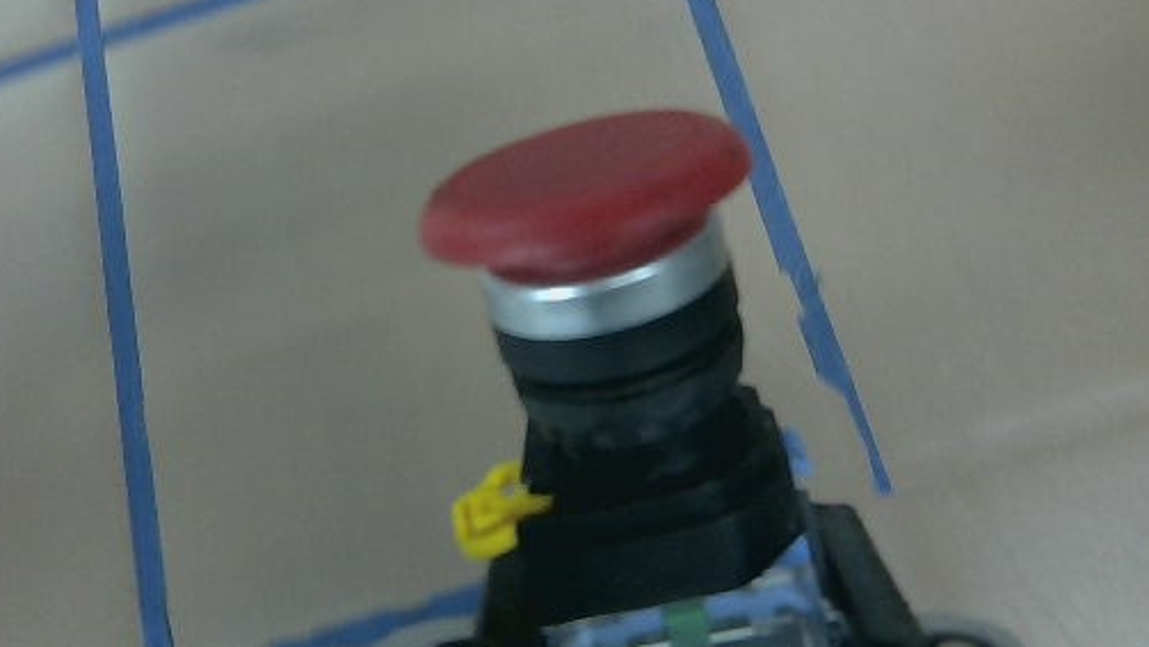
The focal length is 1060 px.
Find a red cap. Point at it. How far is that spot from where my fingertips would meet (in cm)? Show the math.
Where the fingertips would meet: pixel (675, 569), depth ≈ 16.0 cm
Red cap: pixel (595, 197), depth ≈ 11.1 cm
Forward = object depth − fingertip depth = 11.1 − 16.0 = -4.9 cm
Right of the fingertips ≈ -1.2 cm
Down from the fingertips ≈ -5.7 cm
Total distance = √(forward² + right² + down²) = √((-4.9)² + (-1.2)² + (-5.7)²) = 7.6 cm
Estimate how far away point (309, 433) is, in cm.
36.8
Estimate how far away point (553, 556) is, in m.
0.125
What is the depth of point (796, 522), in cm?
12.9
